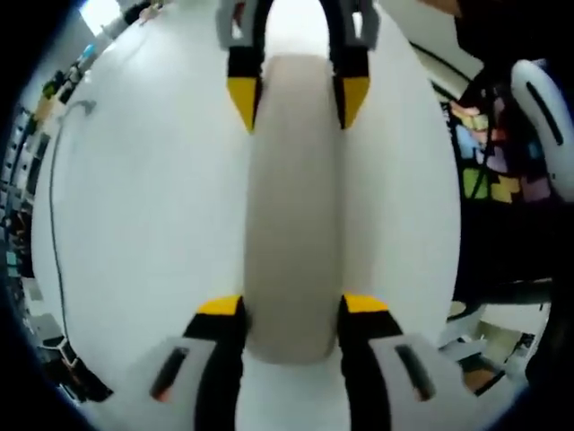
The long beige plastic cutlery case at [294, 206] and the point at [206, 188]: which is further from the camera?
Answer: The point at [206, 188].
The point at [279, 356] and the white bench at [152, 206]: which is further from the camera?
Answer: The white bench at [152, 206].
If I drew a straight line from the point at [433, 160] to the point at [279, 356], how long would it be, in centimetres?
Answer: 20.6 cm.
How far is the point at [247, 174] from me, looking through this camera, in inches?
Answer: 5.3 in.
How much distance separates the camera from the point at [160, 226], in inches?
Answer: 5.0 in.
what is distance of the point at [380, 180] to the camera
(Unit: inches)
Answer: 5.4 in.
